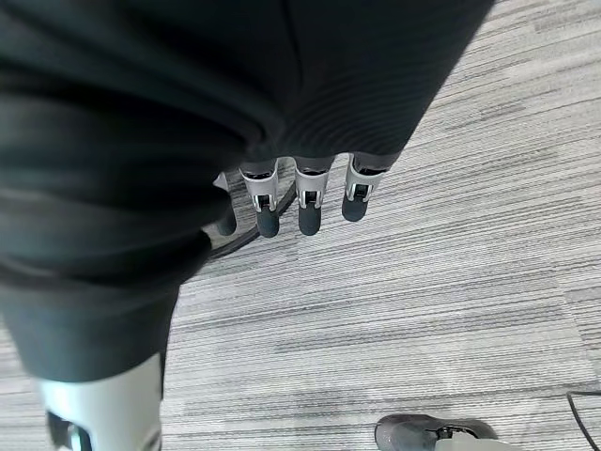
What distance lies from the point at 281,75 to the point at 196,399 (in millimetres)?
771

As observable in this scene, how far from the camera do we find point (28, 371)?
0.06 m

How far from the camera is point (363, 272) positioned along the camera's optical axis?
2.068 ft

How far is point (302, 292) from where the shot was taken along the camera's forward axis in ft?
2.17

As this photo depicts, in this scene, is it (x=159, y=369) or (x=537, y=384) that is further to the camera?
(x=537, y=384)

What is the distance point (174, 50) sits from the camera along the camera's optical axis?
0.155 ft

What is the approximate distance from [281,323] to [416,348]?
27.7 cm

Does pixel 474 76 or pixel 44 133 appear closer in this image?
pixel 44 133

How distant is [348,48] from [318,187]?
97mm

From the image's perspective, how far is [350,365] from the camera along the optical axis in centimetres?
59.7

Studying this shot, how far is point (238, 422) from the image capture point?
0.65m

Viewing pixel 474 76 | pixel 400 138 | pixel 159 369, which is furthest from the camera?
pixel 474 76

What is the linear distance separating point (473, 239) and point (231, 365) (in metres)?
0.58

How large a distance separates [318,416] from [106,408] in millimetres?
632

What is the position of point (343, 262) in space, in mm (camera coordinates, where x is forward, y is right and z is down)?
(649, 125, 50)

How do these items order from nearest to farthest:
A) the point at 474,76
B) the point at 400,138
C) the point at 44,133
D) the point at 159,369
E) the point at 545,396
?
the point at 44,133
the point at 159,369
the point at 400,138
the point at 545,396
the point at 474,76

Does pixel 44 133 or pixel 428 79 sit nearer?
pixel 44 133

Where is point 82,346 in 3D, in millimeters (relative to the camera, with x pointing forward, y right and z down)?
(55, -38, 20)

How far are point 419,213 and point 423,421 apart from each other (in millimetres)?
388

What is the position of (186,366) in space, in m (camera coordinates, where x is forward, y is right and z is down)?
(0.714, -0.240, 0.305)

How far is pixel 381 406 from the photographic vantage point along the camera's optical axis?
567mm

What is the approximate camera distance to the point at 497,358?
529mm

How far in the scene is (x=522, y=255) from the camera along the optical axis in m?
0.55
